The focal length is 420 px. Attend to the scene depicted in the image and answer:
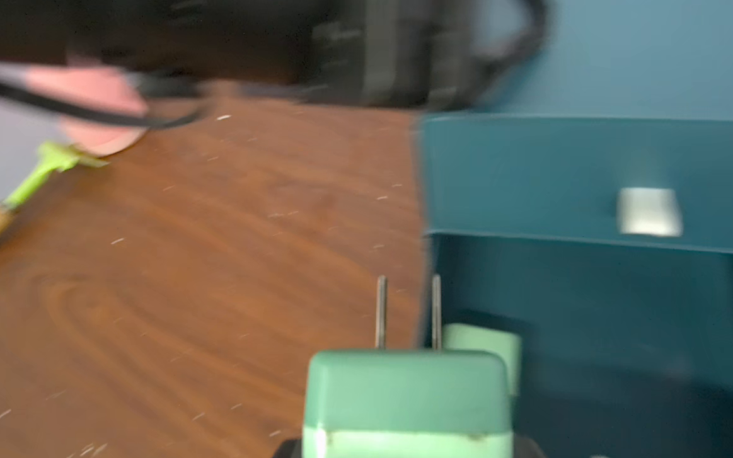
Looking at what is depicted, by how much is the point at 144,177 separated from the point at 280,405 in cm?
31.6

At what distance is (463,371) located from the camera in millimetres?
79

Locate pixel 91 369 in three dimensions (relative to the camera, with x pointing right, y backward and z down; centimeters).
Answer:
(-24.1, -38.6, 11.5)

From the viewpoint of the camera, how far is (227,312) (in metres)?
0.394

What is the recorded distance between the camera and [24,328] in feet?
1.378

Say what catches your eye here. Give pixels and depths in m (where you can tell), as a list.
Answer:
- green plug (409, 400): 0.078 m
- open drawer (681, 368)

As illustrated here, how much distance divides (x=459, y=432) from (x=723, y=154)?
147mm

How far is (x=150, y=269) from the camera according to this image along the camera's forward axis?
0.434 metres

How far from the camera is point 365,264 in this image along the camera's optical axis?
39.8 cm

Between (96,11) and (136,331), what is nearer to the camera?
(96,11)

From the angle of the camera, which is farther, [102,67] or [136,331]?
[136,331]

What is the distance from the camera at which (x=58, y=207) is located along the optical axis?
500 millimetres

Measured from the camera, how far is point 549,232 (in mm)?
198

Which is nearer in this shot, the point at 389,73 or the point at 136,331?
the point at 389,73

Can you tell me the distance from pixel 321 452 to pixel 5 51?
0.107 m

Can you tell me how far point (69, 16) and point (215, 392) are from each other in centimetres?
31.3

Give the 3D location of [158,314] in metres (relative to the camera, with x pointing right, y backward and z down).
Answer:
(-0.192, -0.404, 0.074)

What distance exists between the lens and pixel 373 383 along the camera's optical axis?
0.080 m
